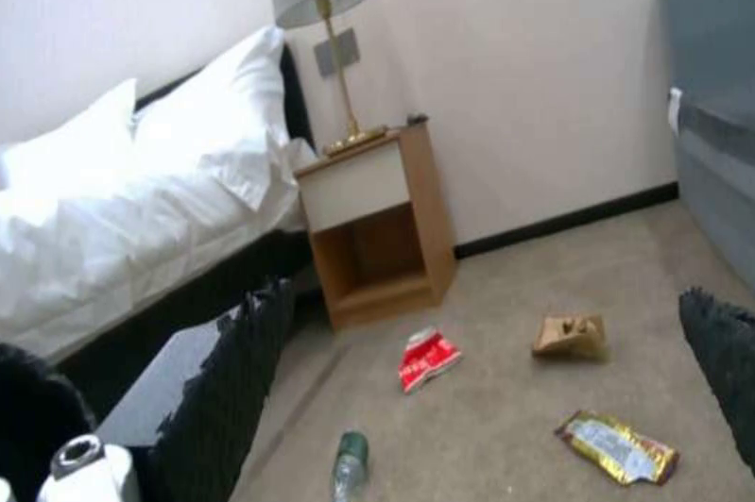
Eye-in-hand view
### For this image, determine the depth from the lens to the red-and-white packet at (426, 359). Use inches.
45.4 in

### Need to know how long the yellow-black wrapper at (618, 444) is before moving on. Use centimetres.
19.3 cm

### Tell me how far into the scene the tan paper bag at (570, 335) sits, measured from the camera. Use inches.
38.1 in

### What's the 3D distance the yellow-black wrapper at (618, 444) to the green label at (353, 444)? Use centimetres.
47.2 cm

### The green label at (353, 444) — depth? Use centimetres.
86.8 cm

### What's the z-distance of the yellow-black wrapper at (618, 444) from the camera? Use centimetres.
69.8 cm

